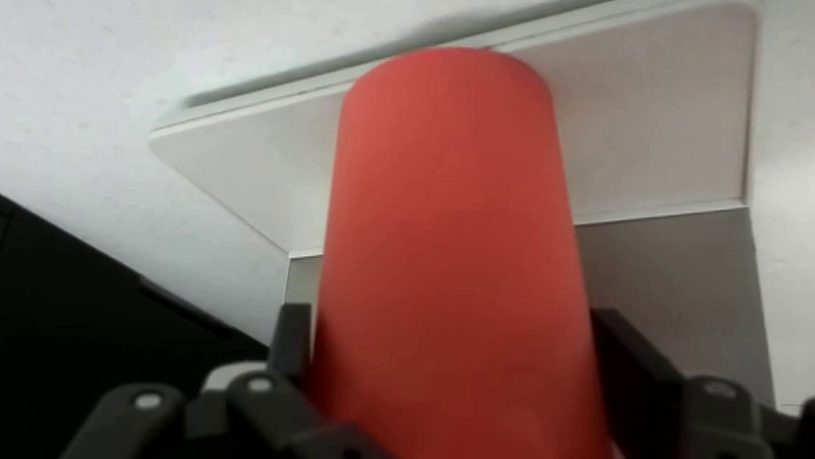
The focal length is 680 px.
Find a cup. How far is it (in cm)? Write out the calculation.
Pixel: (451, 234)
Edges: (318, 301), (579, 257)
Span in pixels = √((579 - 318)² + (301 - 257)²) = 265 px
Actual span ≈ 6.3 cm
Depth = focal length × actual span / span in pixels = 680 × 6.3 / 265 = 16.2 cm
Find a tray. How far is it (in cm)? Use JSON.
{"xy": [654, 104], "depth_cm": 18.2}
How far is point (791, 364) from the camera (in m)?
0.414
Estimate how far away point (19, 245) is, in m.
0.340
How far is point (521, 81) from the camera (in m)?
0.174
